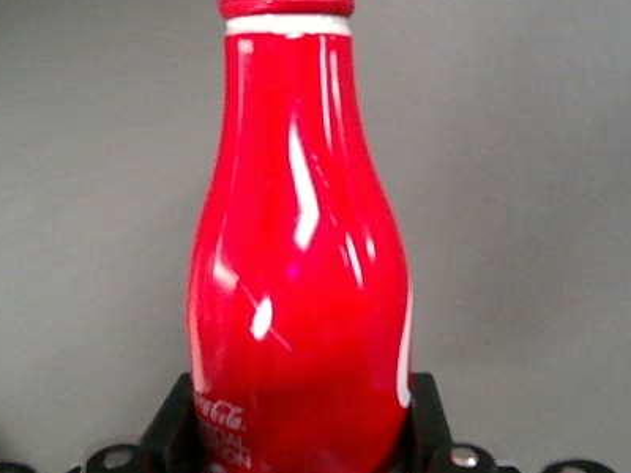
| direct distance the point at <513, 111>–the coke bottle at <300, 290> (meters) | 0.228 |
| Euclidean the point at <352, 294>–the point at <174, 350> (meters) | 0.226 |
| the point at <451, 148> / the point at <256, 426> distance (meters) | 0.217 |
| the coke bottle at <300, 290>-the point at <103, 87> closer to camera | coke bottle at <300, 290> |
